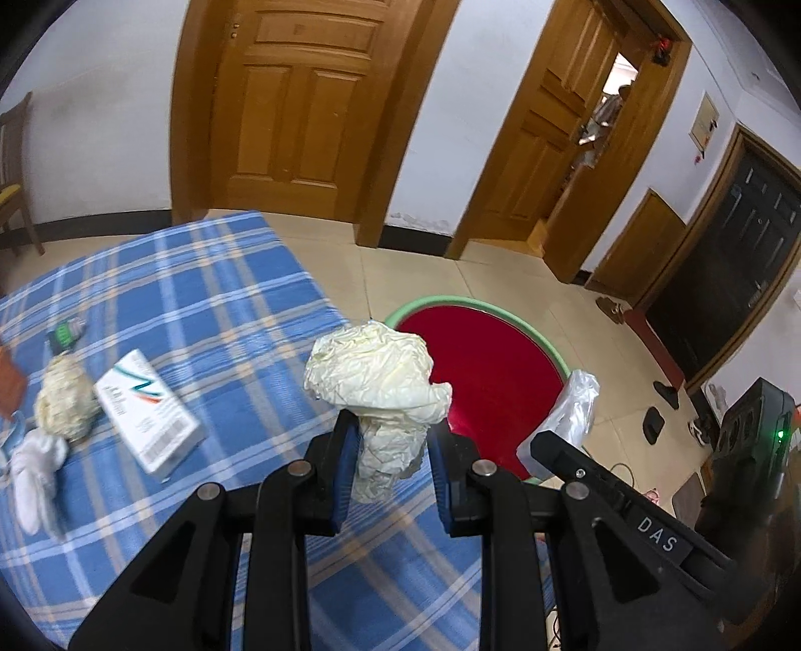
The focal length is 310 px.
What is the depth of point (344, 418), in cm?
10.0
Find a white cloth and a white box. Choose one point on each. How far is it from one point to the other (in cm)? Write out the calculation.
White cloth: at (368, 369), depth: about 10.3 cm
White box: at (156, 428), depth: about 14.2 cm
Difference in the image plane: about 14.8 cm
Depth difference = 14.2 - 10.3 = 3.9 cm
Total distance = sqrt(difference in the image plane^2 + depth difference^2) = sqrt(14.8^2 + 3.9^2) = 15.3 cm
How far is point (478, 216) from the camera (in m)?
1.356
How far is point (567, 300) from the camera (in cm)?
166.3
